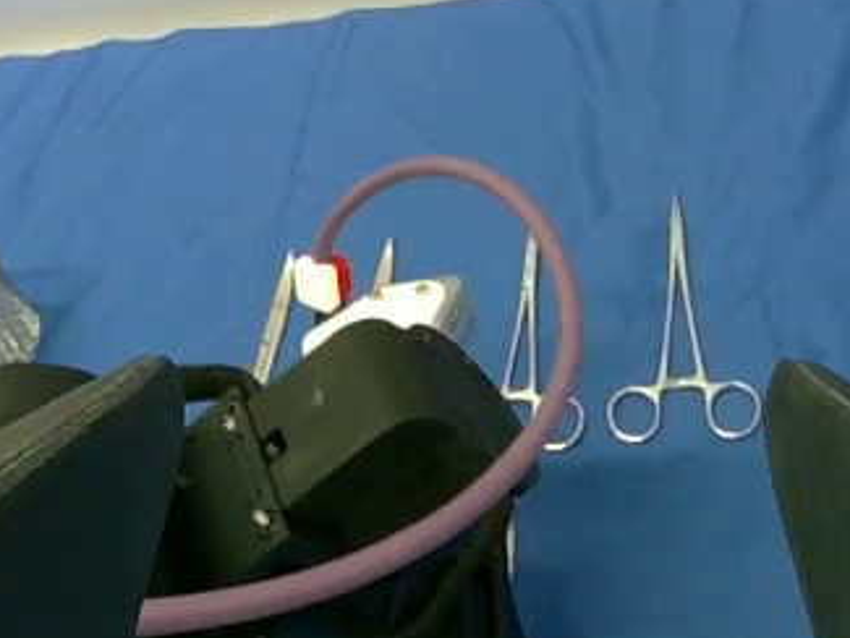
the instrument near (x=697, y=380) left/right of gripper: right
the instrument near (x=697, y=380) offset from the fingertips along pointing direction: 20.2 cm
